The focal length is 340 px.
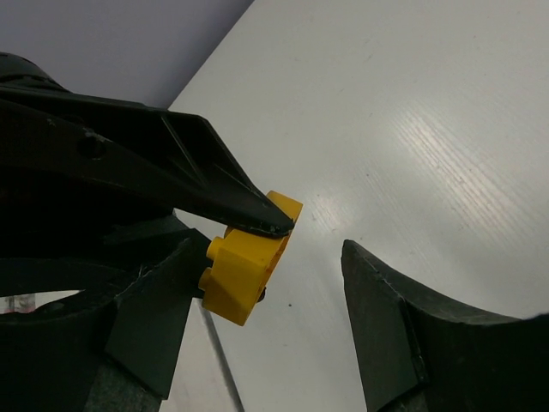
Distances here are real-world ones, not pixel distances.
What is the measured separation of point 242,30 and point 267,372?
1.939 feet

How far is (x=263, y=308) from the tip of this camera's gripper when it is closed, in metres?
0.362

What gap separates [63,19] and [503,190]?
706 millimetres

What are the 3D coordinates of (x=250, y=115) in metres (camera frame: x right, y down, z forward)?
(-0.054, -0.152, 0.578)

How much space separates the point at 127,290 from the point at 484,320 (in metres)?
0.082

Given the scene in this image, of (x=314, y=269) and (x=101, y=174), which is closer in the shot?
(x=101, y=174)

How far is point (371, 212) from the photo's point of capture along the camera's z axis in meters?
0.418

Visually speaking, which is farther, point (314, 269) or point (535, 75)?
point (314, 269)

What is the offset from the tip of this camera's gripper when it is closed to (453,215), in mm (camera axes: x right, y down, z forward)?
(192, -7, 214)

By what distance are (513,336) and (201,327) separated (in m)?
0.555

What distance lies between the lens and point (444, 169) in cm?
37.7

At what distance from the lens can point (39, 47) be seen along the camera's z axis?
0.583 m

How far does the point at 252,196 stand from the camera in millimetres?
150

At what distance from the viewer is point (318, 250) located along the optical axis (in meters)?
0.451

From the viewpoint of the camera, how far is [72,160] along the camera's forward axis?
0.119m

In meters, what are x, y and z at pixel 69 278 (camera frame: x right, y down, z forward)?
(-0.089, 0.031, 0.140)

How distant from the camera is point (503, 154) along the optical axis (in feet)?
1.135

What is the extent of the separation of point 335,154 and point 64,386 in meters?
0.430

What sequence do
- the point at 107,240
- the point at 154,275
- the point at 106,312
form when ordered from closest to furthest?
the point at 106,312
the point at 154,275
the point at 107,240

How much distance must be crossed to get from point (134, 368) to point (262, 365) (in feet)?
1.391

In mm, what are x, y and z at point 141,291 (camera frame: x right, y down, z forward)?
(-37, 23, 89)

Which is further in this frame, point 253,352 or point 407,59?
point 253,352

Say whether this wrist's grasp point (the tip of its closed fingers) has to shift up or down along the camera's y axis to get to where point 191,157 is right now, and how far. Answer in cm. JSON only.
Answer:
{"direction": "up", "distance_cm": 3.9}

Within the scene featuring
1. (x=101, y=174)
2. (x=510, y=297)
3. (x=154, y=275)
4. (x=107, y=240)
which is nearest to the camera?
(x=154, y=275)

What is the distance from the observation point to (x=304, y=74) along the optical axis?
52.5cm

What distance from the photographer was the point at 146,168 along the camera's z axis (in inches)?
4.92

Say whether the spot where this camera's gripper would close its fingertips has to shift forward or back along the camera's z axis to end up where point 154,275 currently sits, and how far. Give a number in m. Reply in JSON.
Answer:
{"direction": "back", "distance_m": 0.050}
